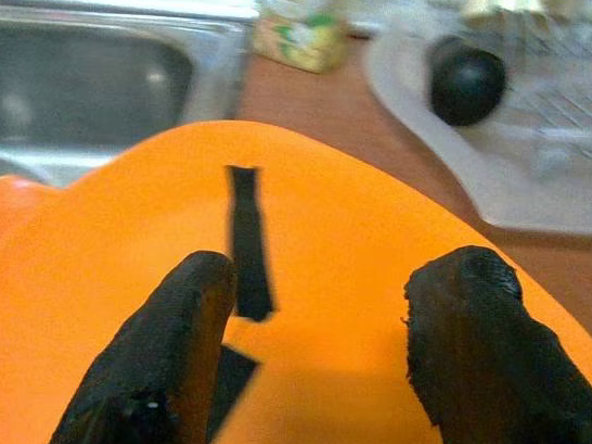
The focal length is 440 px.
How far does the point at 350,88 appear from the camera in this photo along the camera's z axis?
1.158 feet

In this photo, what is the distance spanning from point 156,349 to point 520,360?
54 mm

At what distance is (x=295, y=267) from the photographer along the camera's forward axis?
18.5 centimetres

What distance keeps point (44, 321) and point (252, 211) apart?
0.097m

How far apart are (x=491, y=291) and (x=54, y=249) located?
0.161 metres

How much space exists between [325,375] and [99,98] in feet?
1.267

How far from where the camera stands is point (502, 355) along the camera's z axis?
6.6 cm

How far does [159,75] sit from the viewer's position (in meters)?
0.395

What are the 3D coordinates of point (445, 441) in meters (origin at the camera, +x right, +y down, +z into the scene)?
(0.028, 0.041, 0.082)

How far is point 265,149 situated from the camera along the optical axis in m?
0.229

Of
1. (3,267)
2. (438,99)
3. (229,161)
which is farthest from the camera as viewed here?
(438,99)

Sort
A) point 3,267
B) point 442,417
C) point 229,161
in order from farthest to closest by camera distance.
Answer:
point 229,161
point 3,267
point 442,417

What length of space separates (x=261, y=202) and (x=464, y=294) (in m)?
0.144

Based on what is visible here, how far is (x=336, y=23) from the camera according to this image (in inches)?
13.93

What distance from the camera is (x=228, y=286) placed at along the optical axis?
0.334 feet

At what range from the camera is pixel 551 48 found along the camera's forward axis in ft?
1.156

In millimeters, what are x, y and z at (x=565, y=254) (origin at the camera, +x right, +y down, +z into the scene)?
(135, 16, 221)

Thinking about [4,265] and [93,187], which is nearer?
[4,265]

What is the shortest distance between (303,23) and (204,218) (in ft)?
0.696

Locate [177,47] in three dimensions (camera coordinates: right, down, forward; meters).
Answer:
(-0.104, -0.153, 0.381)

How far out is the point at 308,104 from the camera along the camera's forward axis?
1.080 ft

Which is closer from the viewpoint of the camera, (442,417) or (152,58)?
(442,417)

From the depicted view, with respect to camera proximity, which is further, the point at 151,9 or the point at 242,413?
the point at 151,9
